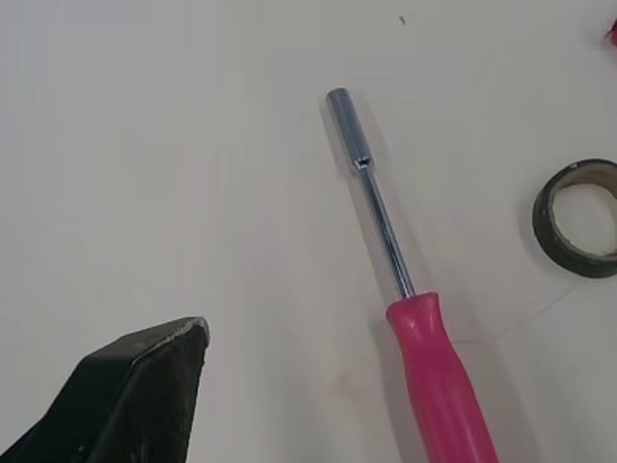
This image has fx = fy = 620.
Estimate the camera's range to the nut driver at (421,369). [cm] 19.5
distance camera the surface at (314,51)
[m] 0.261
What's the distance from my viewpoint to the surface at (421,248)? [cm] 22.6
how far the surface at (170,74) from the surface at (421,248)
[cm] 12.5
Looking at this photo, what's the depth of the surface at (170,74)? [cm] 26.1
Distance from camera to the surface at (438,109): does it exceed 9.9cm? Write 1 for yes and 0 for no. 1
